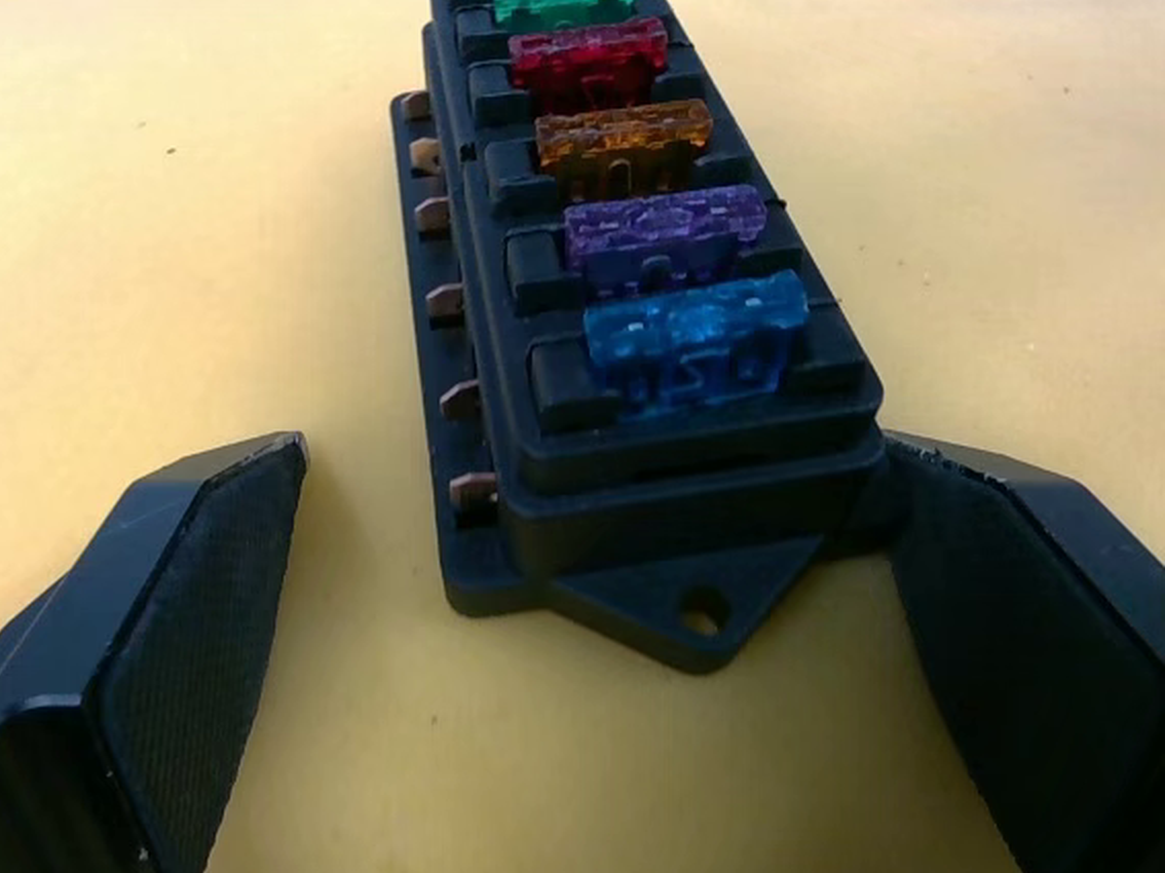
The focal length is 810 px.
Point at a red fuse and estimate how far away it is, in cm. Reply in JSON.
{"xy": [582, 68], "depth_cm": 11.5}
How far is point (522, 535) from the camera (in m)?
0.083
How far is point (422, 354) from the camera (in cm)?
10.6
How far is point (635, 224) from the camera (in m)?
0.091
